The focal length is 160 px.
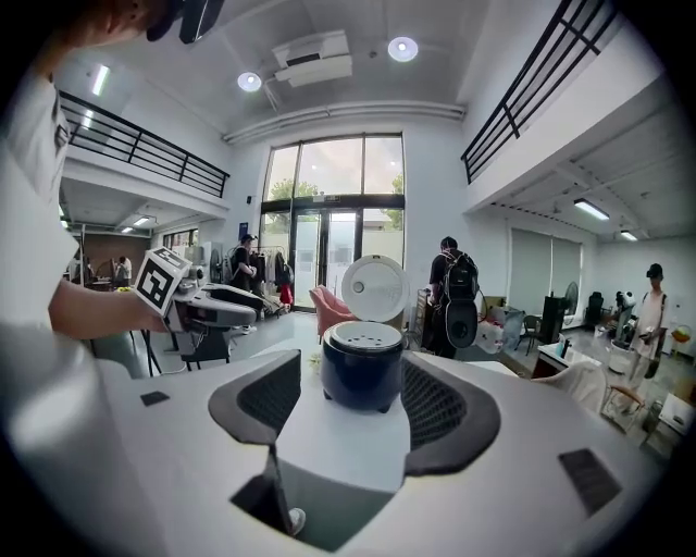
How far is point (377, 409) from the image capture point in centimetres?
39.3

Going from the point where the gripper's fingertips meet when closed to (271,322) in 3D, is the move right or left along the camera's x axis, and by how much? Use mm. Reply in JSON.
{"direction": "left", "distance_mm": 1475}

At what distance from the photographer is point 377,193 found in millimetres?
3349

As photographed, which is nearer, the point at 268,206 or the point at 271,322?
the point at 271,322

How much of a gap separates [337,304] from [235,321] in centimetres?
220.7

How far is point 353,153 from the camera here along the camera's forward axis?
11.252 feet

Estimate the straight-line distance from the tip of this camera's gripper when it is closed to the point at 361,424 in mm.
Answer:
450

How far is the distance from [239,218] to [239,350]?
3319 millimetres

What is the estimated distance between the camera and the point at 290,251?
369.0cm

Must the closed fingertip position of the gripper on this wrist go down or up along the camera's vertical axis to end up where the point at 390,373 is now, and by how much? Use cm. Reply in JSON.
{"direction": "down", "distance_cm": 21.1}

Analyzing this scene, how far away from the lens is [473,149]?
7.608 ft

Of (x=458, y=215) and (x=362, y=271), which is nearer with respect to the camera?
(x=362, y=271)

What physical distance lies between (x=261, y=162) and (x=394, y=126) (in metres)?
3.412

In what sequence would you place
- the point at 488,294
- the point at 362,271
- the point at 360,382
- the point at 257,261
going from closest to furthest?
the point at 360,382, the point at 362,271, the point at 488,294, the point at 257,261

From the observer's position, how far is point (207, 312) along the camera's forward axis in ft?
0.634

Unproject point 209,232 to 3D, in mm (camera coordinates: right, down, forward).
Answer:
(-4010, -1170, 3878)

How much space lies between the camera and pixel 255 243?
373.0 centimetres

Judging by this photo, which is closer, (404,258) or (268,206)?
(404,258)

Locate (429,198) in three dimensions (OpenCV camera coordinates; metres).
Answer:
(1.584, -1.461, 2.909)

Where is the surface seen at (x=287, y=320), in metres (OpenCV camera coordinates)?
(-1.222, 0.958, 3.150)

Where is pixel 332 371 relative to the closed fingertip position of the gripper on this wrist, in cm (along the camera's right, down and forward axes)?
(-3.7, 21.8, 30.7)

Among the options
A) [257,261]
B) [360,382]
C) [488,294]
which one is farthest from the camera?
[257,261]

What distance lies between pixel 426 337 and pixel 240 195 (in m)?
5.154

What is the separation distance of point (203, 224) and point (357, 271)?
5.636 metres

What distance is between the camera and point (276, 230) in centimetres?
380.7

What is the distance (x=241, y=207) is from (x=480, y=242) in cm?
550.2

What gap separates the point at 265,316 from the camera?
318.4 cm
